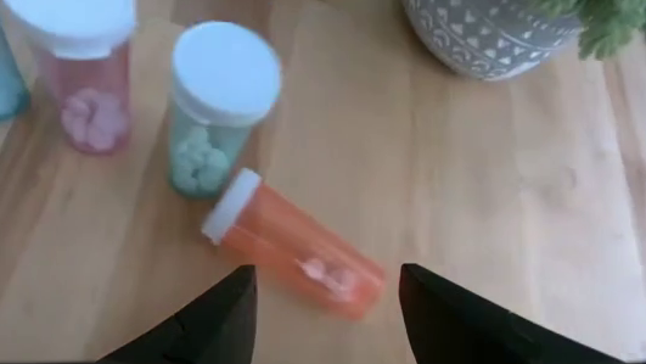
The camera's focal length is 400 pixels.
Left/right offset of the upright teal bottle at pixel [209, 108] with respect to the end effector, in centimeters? Estimate: 3.0 cm left.
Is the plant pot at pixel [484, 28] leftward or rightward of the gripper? Confirmed: right.
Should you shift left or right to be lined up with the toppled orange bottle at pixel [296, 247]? Left, that's it.
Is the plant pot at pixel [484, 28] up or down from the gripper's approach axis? Move up.
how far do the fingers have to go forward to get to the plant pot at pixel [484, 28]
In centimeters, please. About 9.8 cm along the axis.
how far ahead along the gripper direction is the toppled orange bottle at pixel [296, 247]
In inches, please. Close to 1.2 in.
